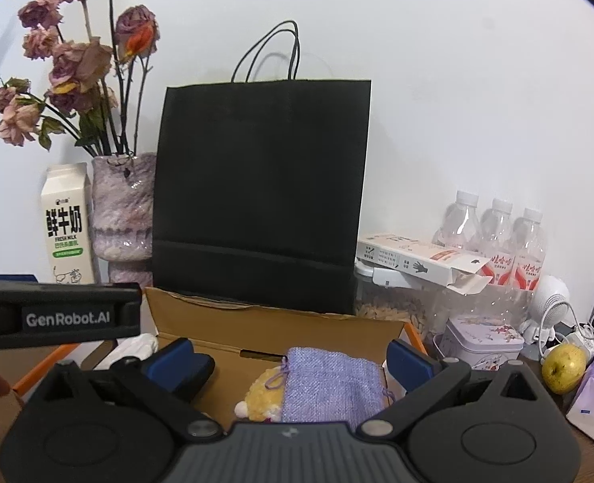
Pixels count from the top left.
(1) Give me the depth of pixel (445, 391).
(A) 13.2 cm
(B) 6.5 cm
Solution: (B)
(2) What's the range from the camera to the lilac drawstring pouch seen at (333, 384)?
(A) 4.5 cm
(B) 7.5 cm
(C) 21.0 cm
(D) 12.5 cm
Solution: (C)
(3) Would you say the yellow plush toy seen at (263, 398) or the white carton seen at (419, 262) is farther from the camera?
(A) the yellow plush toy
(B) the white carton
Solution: (B)
